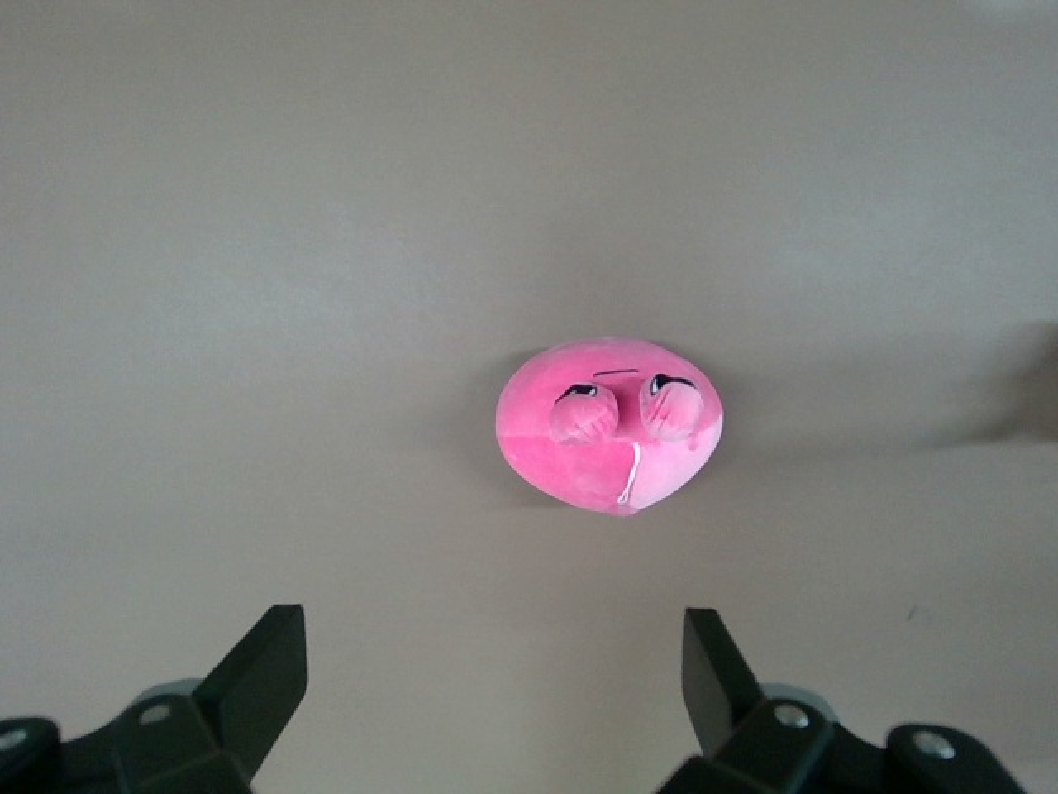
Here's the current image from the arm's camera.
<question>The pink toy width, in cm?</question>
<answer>I'd say 17.0 cm.</answer>
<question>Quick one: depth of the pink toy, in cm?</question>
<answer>Estimated at 44.5 cm.</answer>
